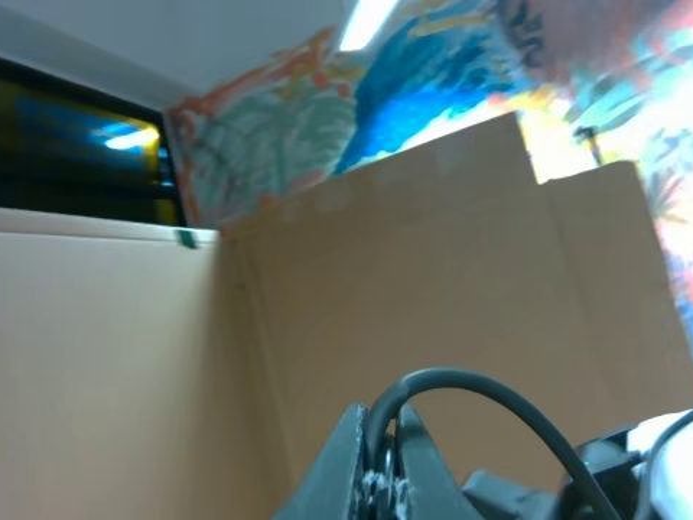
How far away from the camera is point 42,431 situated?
2.018 ft

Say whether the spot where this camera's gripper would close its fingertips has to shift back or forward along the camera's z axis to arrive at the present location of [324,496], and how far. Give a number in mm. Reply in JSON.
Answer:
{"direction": "back", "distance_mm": 36}

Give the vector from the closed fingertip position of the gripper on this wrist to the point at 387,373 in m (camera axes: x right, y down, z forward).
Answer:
(0.076, 0.191, 0.832)

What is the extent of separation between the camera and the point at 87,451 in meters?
0.657

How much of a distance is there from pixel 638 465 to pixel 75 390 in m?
0.681

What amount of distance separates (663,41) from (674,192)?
74.6 cm

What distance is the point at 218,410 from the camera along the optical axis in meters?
0.902

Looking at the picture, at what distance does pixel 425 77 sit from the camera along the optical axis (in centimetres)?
283.8

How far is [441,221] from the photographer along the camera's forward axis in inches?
34.91

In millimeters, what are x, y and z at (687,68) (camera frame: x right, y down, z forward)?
(1643, -923, 2106)

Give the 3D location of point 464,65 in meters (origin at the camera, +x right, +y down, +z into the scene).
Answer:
(0.695, -1.144, 2.702)

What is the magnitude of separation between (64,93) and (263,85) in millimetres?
1312

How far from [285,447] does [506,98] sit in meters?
2.277

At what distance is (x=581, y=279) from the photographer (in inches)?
30.54

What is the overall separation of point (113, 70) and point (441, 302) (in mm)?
3157

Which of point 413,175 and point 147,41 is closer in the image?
point 413,175

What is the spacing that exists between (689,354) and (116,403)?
35.09 inches

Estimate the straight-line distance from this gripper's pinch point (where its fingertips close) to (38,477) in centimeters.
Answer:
66.9

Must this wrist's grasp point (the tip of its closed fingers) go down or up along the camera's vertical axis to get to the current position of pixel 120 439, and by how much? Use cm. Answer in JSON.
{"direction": "down", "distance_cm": 22.8}

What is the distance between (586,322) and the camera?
2.526 feet

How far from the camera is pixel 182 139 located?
3.858 m

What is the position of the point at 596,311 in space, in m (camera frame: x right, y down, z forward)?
(0.428, 0.087, 0.763)

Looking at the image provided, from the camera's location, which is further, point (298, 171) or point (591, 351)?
point (298, 171)

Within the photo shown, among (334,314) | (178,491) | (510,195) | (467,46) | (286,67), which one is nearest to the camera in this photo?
(178,491)

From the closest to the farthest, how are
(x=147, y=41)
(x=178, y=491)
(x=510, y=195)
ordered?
(x=178, y=491)
(x=510, y=195)
(x=147, y=41)

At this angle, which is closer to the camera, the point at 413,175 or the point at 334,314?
the point at 413,175

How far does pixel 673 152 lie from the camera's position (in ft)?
7.039
